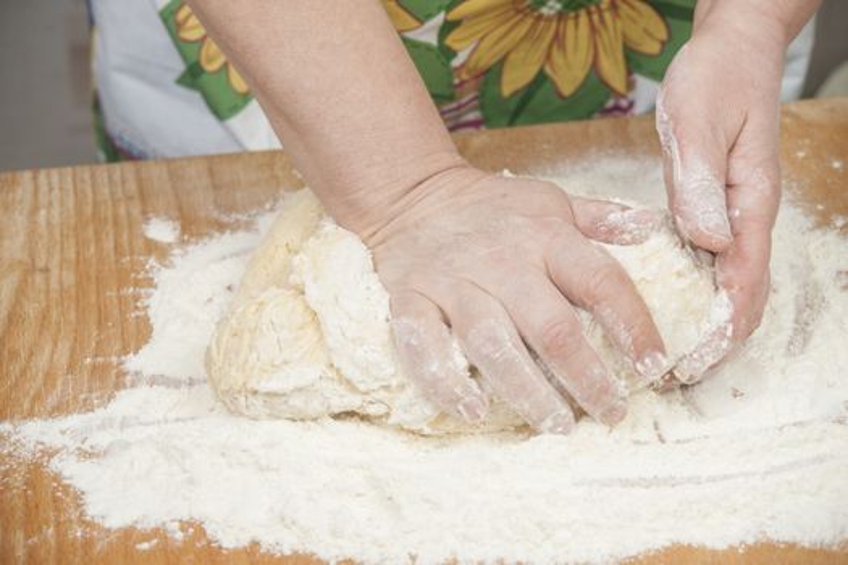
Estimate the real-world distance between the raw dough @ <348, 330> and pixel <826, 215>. around 33.8 cm
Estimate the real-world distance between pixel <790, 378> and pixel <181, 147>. around 48.0 cm
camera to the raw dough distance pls around 89.3 cm
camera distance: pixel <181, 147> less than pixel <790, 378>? no
